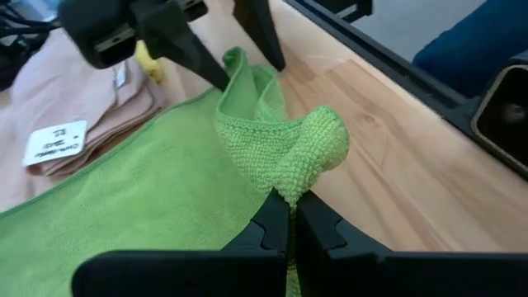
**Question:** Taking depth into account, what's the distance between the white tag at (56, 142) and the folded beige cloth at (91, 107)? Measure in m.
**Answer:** 0.040 m

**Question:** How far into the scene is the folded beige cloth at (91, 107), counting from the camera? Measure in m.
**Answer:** 0.239 m

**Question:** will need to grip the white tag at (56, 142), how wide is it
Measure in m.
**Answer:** 0.052 m

